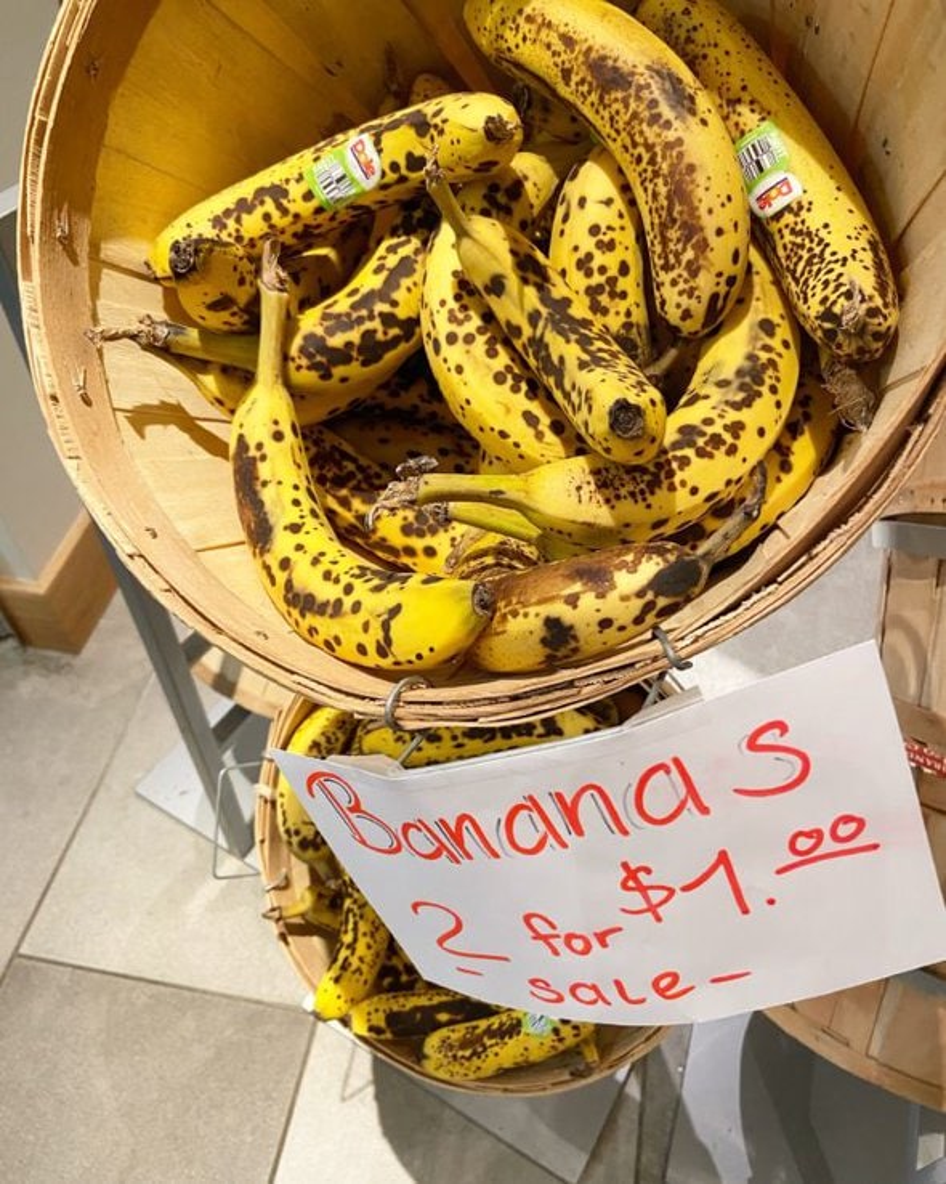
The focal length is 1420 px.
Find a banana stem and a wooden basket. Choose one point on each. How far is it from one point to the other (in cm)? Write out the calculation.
Banana stem: at (185, 342), depth ≈ 65.0 cm
Wooden basket: at (319, 953), depth ≈ 77.2 cm
Offset in the image plane ≈ 31.6 cm
Depth offset = 77.2 - 65.0 = 12.2 cm
Distance = √(offset in the image plane² + depth offset²) = √(31.6² + 12.2²) = 33.9 cm
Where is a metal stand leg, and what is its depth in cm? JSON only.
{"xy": [186, 703], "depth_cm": 92.9}
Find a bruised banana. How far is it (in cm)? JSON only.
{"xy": [315, 549], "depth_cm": 60.3}
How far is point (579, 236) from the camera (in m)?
0.62
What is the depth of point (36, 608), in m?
1.16
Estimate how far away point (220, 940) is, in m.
1.00
